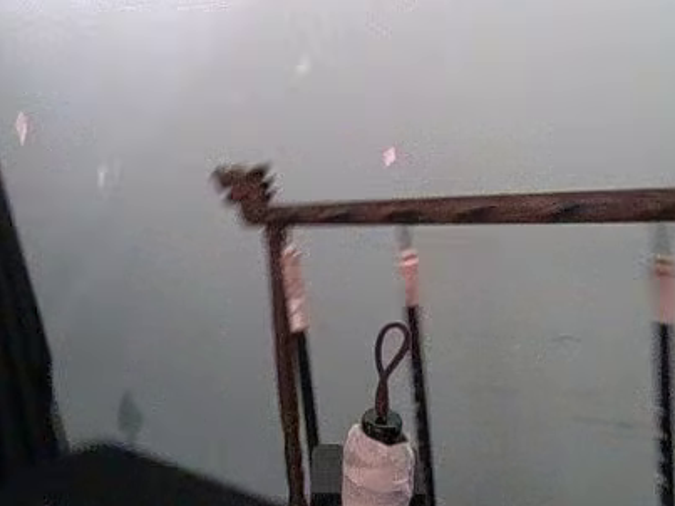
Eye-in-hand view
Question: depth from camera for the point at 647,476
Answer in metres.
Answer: 0.450 metres.

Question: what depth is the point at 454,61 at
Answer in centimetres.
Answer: 47.4 centimetres.

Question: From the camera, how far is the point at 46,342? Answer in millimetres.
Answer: 981 millimetres.

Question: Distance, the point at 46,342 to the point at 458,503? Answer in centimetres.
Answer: 68.8 centimetres.

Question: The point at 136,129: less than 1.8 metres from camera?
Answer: Yes.

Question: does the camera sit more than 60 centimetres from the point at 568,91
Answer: No.

